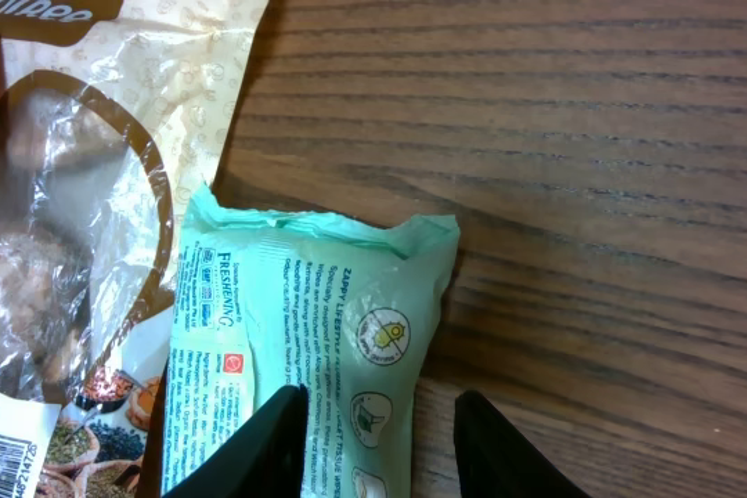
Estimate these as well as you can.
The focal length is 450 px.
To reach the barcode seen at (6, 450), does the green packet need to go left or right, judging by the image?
left
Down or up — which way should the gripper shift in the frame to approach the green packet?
up
